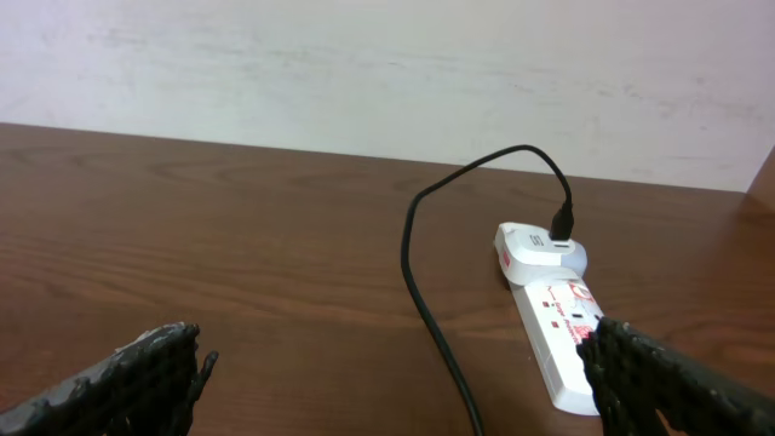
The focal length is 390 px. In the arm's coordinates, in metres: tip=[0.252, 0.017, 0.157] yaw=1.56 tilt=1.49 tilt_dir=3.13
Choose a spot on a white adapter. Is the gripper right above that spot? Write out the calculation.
White adapter: at (541, 262)
Spot straight below the gripper: below the image
Gap right in the image ≈ 0.138 m
Gap up in the image ≈ 0.204 m
Image right, in the arm's axes = (cos(yaw), sin(yaw)) = (cos(1.56), sin(1.56)) = (0.011, 1.000)
Image up, in the arm's axes = (-sin(yaw), cos(yaw)) = (-1.000, 0.011)
Move = gap right × image right + gap up × image up = 0.138 × (0.011, 1.000) + 0.204 × (-1.000, 0.011) = (-0.202, 0.140) m
Goal = tip + move = (0.252, 0.017) + (-0.202, 0.140) = (0.050, 0.157) m
Distance to move = √((-0.202)² + 0.140²) = 0.246 m
Lined up (within 0.02 m)? 0.246 ≥ 0.02, so no
